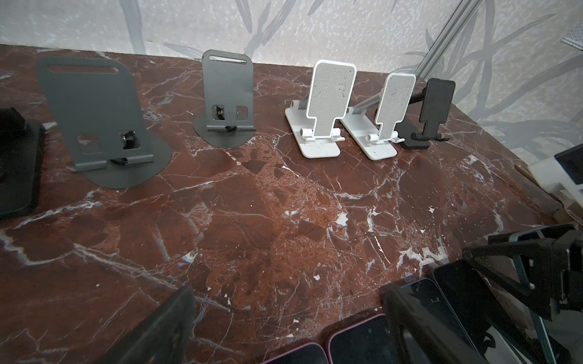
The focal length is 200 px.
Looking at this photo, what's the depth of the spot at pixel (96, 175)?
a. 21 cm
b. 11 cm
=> a
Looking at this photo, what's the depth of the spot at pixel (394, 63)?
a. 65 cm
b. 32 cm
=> a
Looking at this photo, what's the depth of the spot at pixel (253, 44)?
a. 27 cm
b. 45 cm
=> b
